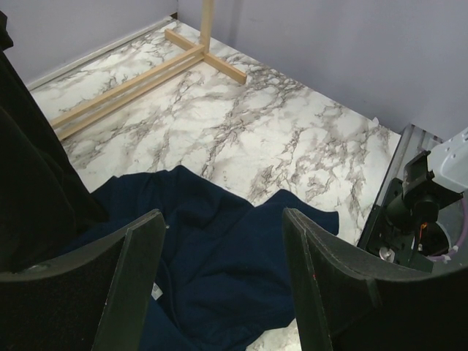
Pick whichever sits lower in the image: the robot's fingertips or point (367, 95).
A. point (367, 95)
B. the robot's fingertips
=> B. the robot's fingertips
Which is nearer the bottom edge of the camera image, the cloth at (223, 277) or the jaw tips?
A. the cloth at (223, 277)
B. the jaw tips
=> A. the cloth at (223, 277)
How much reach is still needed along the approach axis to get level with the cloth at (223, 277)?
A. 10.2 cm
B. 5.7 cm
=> B. 5.7 cm
